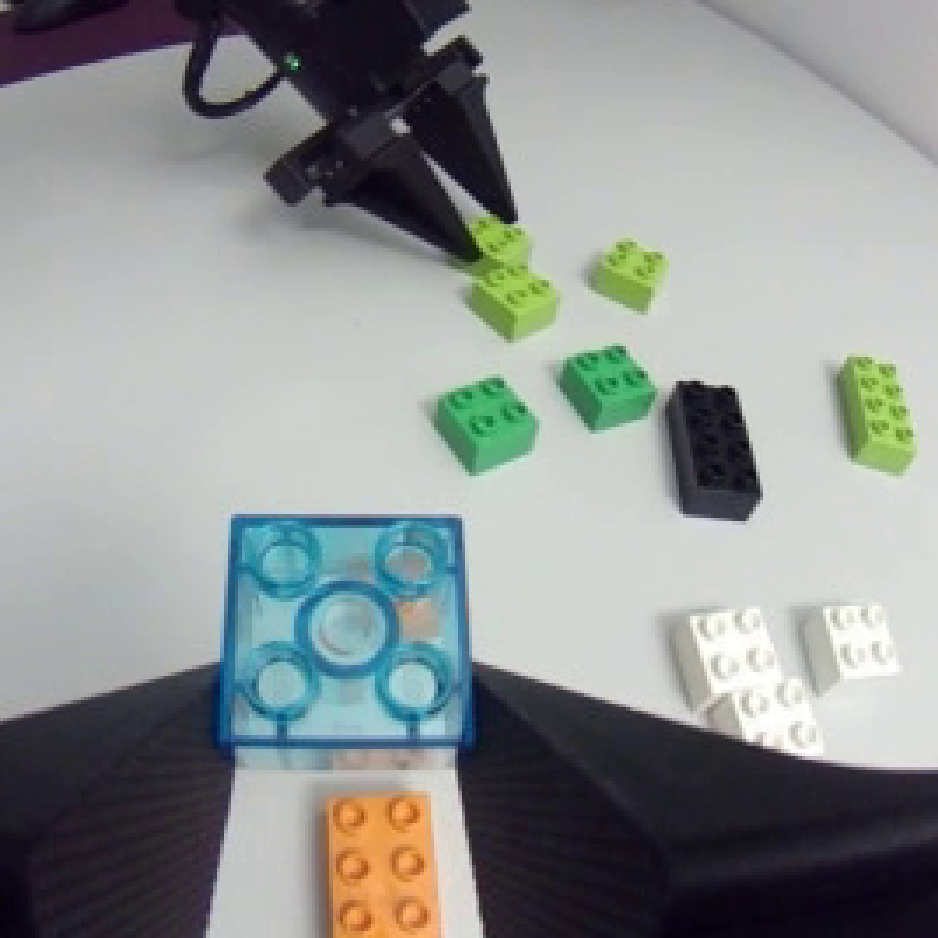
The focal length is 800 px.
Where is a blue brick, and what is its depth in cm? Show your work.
Pixel: (344, 624)
Edge pixels: (225, 631), (470, 631)
Size in the image = 470 - 225 = 245 px
Physical size ≈ 3.3 cm
Depth = focal length * physical size / size in the image = 800 * 3.3 / 245 = 10.8 cm
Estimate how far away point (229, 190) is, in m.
0.464
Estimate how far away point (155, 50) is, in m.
0.617
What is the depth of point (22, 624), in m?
0.279
